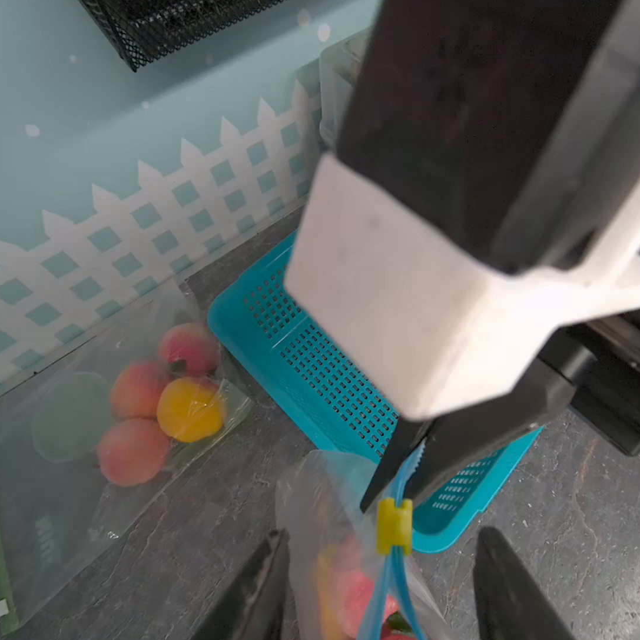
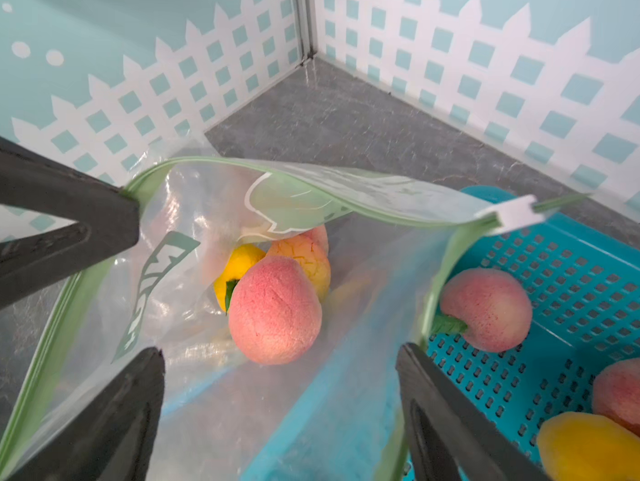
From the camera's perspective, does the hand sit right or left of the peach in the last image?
left
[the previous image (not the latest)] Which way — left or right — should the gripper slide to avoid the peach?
right
